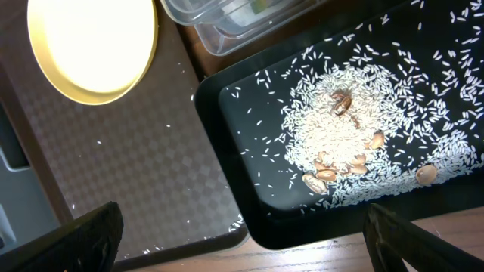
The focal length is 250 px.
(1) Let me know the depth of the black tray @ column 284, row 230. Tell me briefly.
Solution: It's about 11 inches away.
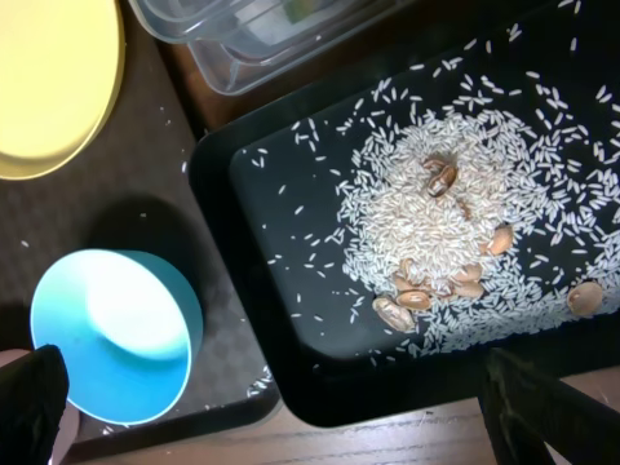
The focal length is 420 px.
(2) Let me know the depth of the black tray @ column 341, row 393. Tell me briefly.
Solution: It's about 11 inches away.
